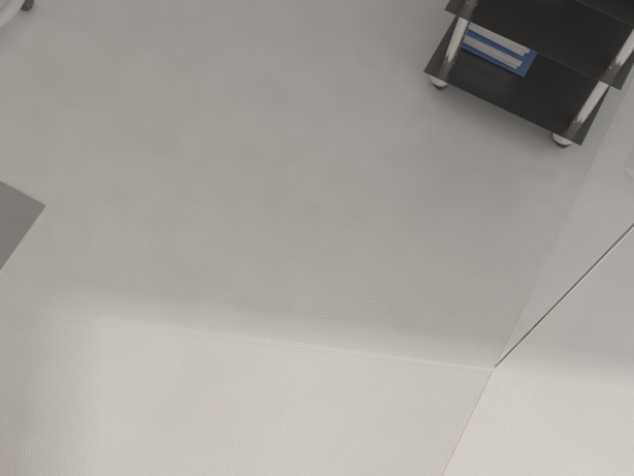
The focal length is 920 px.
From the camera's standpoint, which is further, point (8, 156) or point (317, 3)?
point (317, 3)

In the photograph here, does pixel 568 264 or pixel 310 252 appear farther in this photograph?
pixel 310 252

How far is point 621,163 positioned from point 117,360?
156cm

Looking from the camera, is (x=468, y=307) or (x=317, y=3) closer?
(x=468, y=307)

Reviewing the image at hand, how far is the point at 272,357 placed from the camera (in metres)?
2.82

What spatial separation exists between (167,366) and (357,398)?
592 mm

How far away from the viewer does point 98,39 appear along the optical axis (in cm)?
324

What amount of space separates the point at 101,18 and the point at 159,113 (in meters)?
0.45

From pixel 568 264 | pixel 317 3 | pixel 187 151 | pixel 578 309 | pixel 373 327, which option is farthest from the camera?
pixel 317 3

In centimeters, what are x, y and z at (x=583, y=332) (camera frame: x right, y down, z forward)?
(52, 19, 181)

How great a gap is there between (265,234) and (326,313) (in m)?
0.33

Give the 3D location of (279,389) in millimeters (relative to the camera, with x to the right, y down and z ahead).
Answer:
(-115, 465, 2783)

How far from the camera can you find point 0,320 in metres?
2.79

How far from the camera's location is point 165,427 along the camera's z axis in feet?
8.87

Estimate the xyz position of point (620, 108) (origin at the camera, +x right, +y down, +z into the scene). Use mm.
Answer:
(1036, -439, 3275)

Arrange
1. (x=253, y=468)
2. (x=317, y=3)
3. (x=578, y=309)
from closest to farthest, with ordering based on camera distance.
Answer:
1. (x=578, y=309)
2. (x=253, y=468)
3. (x=317, y=3)

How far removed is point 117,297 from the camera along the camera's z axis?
9.38 feet

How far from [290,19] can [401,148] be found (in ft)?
2.10

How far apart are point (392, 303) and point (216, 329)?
57 cm

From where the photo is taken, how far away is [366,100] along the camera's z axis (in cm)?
323

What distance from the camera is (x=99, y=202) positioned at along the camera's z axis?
2987 mm

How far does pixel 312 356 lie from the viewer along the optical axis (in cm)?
284

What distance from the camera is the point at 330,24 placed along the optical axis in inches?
132
